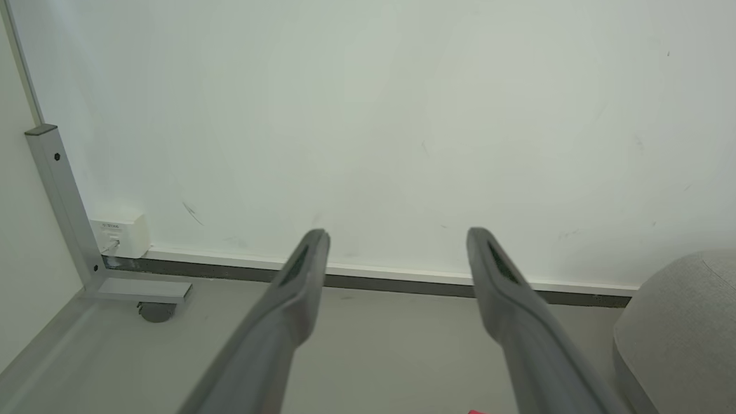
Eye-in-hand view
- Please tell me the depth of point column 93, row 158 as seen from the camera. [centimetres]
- approximately 68.9cm
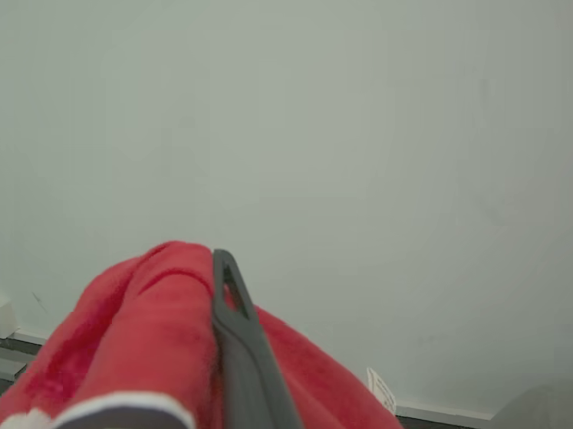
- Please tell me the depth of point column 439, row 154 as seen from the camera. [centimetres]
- approximately 56.3cm
